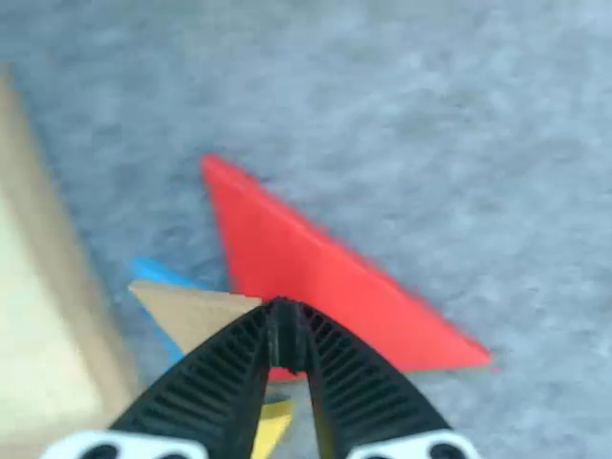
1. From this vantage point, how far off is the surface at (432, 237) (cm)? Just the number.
12.5
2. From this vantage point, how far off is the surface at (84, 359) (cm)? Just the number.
13.1
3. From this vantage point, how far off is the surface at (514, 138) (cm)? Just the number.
11.6
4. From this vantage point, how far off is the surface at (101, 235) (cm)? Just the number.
13.1
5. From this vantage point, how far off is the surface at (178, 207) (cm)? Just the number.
12.7
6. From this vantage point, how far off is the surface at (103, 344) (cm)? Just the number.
12.9
